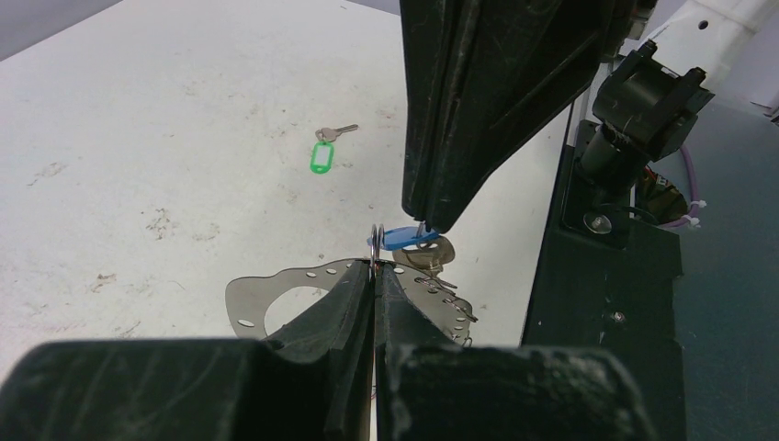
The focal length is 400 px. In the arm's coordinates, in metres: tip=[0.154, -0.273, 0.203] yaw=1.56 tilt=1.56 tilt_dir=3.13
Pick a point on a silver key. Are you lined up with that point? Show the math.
Silver key: at (328, 135)
Going straight down, the gripper lands at: (354, 406)
Gap right in the image ≈ -0.050 m
Gap up in the image ≈ 0.300 m
Image right, in the arm's axes = (cos(yaw), sin(yaw)) = (cos(1.56), sin(1.56)) = (0.011, 1.000)
Image up, in the arm's axes = (-sin(yaw), cos(yaw)) = (-1.000, 0.011)
Move = gap right × image right + gap up × image up = -0.050 × (0.011, 1.000) + 0.300 × (-1.000, 0.011) = (-0.301, -0.047) m
New position = tip + move = (0.154, -0.273) + (-0.301, -0.047) = (-0.147, -0.320) m
Distance to move = √((-0.301)² + (-0.047)²) = 0.305 m
Lined up (within 0.02 m)? 0.305 ≥ 0.02, so no
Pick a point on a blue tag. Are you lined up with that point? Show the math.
Blue tag: at (407, 238)
Going straight down, the gripper lands at: (354, 406)
Gap right in the image ≈ 0.012 m
Gap up in the image ≈ 0.010 m
Image right, in the arm's axes = (cos(yaw), sin(yaw)) = (cos(1.56), sin(1.56)) = (0.011, 1.000)
Image up, in the arm's axes = (-sin(yaw), cos(yaw)) = (-1.000, 0.011)
Move = gap right × image right + gap up × image up = 0.012 × (0.011, 1.000) + 0.010 × (-1.000, 0.011) = (-0.010, 0.012) m
New position = tip + move = (0.154, -0.273) + (-0.010, 0.012) = (0.144, -0.261) m
Distance to move = √((-0.010)² + 0.012²) = 0.016 m
Lined up (within 0.02 m)? 0.016 < 0.02, so yes
